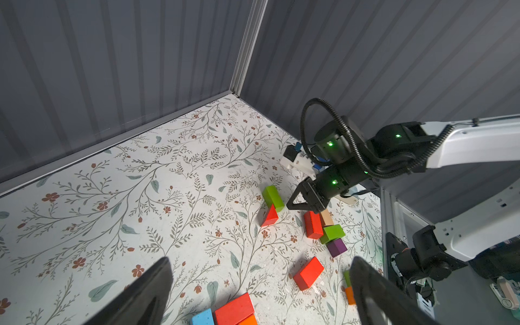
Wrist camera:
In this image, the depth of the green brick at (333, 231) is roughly 0.45m.
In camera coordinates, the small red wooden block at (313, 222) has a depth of 0.45m.
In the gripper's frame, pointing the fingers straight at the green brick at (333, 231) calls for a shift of 0.18m right and 0.26m down.
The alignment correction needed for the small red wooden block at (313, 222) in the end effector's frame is 0.13m right and 0.24m down.
